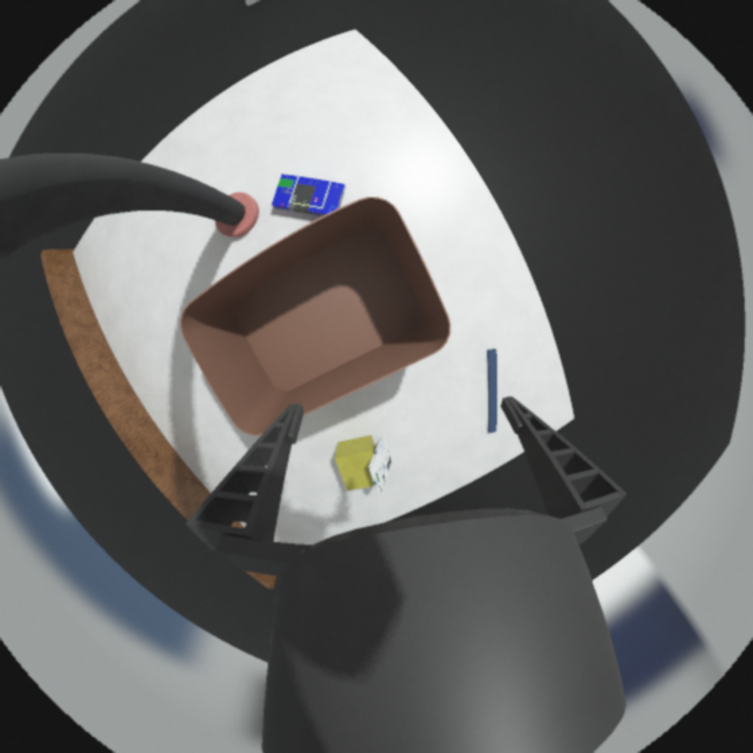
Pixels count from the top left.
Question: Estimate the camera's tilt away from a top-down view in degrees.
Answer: 18°

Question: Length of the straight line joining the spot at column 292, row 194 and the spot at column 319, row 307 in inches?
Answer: 8.5 in

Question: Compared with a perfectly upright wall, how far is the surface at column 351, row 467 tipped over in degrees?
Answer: 90°

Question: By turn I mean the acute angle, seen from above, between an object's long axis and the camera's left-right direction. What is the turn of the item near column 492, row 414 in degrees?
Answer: 81°

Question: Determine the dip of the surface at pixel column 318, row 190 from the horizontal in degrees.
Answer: 0°

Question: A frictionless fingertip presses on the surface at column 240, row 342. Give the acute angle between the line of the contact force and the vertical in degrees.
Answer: 89°

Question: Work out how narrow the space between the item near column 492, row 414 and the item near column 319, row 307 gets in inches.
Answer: 5.7 in

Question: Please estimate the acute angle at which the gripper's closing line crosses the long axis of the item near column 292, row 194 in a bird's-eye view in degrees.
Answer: 17°

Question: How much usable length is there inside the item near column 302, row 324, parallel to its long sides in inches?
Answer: 12.7 in

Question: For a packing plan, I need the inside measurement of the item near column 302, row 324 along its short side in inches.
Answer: 8.1 in

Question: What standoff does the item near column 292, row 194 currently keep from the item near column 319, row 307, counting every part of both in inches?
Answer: 1.5 in

